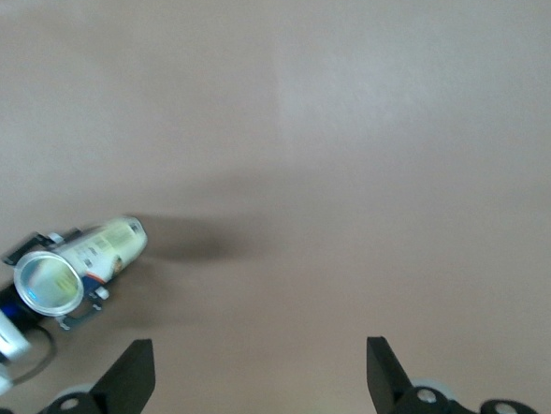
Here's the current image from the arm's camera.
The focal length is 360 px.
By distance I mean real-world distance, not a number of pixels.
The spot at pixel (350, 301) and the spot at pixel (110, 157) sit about 47 cm from each other.
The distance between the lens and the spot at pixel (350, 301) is 63 cm.
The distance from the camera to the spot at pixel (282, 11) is 53 cm.
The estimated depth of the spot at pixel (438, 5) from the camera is 52 cm.
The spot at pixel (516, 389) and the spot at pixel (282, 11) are 77 cm apart.
